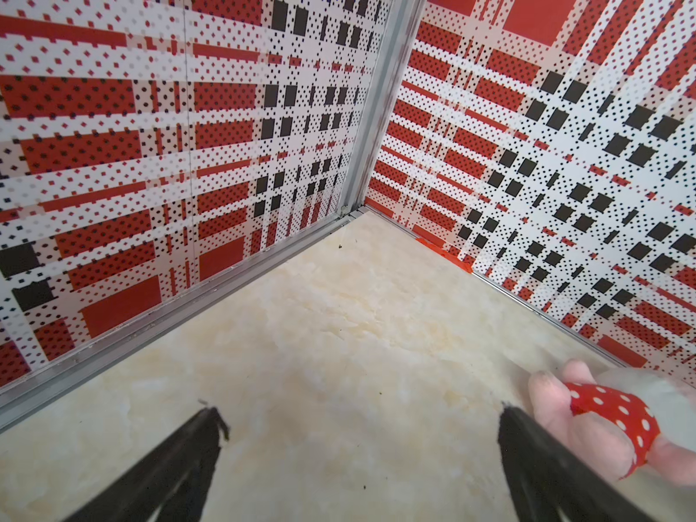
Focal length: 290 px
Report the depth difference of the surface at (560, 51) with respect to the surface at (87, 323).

78 millimetres

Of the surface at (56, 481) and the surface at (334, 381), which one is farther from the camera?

the surface at (334, 381)

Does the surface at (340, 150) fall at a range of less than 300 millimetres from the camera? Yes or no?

no

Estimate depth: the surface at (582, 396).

276 millimetres

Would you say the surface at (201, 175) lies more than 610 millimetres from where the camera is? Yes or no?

no

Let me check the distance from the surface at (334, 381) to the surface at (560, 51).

465 millimetres

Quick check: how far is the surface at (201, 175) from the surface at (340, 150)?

256 millimetres

